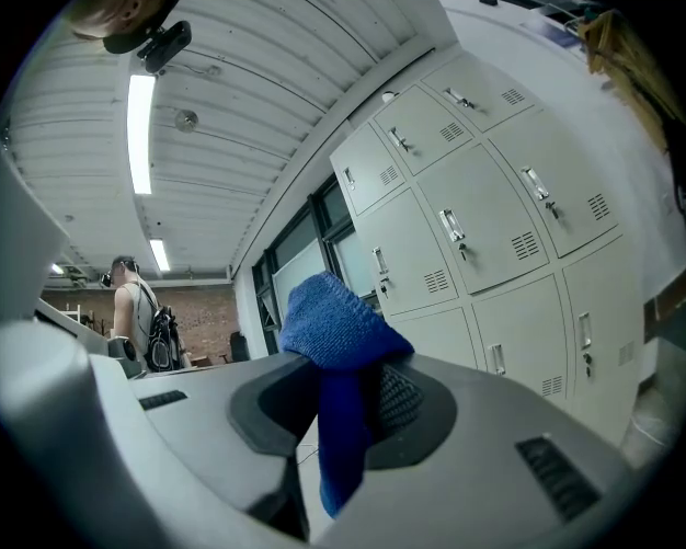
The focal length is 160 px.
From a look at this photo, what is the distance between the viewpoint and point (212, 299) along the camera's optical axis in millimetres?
3821

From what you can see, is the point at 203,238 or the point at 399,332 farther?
the point at 203,238

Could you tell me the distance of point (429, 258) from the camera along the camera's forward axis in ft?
1.712

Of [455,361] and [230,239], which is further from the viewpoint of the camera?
[230,239]

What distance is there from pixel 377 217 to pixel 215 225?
3.024m

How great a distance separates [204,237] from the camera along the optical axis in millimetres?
2594

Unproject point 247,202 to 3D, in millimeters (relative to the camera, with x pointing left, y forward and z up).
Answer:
(1485, 2232, 1112)

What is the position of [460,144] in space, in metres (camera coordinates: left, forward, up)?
(-0.399, 0.398, 0.437)

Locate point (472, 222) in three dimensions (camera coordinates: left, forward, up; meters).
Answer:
(-0.395, 0.417, 0.154)

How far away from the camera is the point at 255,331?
11.297ft

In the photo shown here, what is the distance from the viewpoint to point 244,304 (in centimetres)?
360.4

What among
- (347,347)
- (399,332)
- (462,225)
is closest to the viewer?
(347,347)

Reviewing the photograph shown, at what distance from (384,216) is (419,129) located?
38.5 cm

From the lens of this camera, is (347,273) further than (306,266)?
No

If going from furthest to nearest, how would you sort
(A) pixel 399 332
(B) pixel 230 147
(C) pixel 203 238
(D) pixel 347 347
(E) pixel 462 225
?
(C) pixel 203 238 → (B) pixel 230 147 → (A) pixel 399 332 → (E) pixel 462 225 → (D) pixel 347 347

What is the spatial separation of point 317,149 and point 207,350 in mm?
4924

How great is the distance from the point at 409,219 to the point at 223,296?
507.2cm

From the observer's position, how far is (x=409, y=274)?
0.574m

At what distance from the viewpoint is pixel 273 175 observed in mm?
1949

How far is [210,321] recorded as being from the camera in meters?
3.639

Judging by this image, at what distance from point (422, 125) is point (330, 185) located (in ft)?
5.511

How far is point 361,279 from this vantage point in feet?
5.606

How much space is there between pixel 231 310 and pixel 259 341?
1455 millimetres
